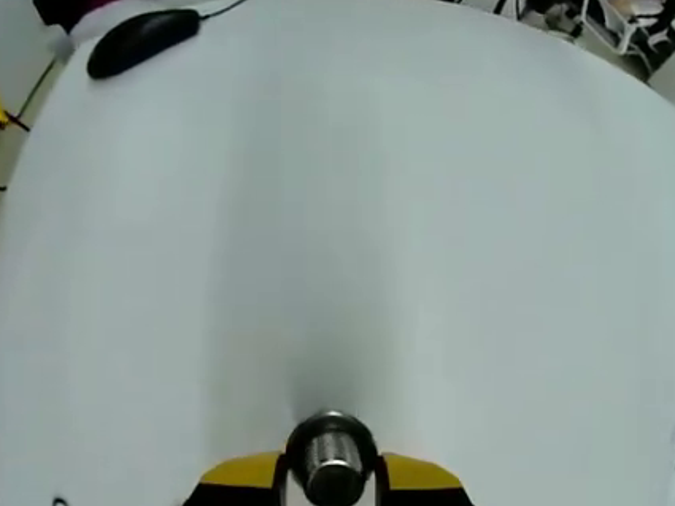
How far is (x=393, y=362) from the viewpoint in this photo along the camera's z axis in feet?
0.510

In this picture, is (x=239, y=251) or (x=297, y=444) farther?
(x=239, y=251)

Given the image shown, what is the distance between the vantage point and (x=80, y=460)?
12.3cm

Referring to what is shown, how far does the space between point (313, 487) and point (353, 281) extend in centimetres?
10.4

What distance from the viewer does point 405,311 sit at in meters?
0.165

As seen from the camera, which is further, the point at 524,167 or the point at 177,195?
the point at 524,167

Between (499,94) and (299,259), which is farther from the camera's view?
(499,94)

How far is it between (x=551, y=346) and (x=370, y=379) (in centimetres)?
11.1

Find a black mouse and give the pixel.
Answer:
(143, 34)

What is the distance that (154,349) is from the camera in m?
0.150

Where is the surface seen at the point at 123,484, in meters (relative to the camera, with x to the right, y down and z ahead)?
(-0.116, 0.120, 0.122)

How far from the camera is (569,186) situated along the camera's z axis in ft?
0.670

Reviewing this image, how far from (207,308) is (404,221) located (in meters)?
0.113

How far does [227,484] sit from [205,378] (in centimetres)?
8.6

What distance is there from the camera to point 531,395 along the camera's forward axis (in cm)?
15.3

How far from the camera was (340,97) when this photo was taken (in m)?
0.212

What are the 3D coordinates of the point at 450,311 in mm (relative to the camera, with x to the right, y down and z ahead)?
(59, 29, 166)

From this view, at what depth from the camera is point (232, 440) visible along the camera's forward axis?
5.42 inches
